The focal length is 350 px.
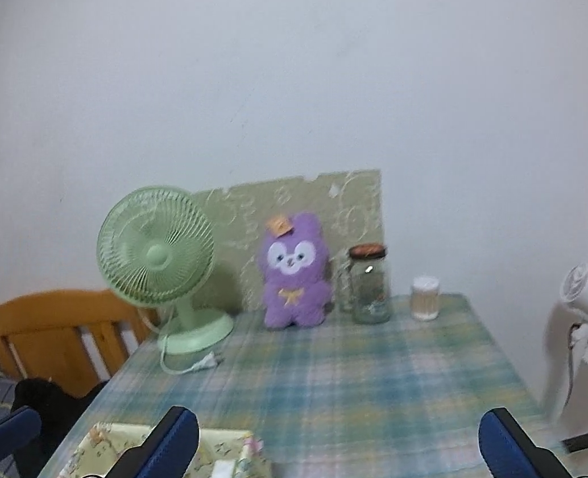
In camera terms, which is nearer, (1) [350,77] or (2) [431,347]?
(2) [431,347]

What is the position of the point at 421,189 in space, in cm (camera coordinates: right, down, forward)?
(25.8, -11.0, 68.8)

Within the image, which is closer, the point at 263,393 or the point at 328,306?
the point at 263,393

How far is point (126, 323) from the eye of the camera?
835 mm

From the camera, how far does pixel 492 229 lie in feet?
2.24

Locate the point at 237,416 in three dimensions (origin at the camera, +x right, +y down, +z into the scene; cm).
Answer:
(-8.4, 23.9, 43.7)

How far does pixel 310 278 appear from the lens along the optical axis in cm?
66.5

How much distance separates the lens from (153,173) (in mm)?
746

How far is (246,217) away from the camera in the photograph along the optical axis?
0.75 m

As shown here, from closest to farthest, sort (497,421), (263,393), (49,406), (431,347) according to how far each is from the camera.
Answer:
(497,421), (263,393), (431,347), (49,406)

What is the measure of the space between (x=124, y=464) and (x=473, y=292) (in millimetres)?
793

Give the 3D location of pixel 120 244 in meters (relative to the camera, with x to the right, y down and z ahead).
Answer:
(-0.294, -0.004, 0.548)

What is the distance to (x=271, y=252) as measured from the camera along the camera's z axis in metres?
0.69

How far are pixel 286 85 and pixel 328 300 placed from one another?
1.475ft

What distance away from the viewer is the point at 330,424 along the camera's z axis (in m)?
0.39

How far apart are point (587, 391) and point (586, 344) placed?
0.43 meters

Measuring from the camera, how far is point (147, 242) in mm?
556

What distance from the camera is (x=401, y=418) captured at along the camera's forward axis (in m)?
0.38

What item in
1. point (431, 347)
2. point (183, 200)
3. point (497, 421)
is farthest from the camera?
point (183, 200)

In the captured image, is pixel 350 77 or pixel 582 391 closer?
pixel 350 77

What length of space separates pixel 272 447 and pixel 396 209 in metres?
0.52

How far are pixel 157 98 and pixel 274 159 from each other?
0.31 m

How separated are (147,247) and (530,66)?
85.4cm
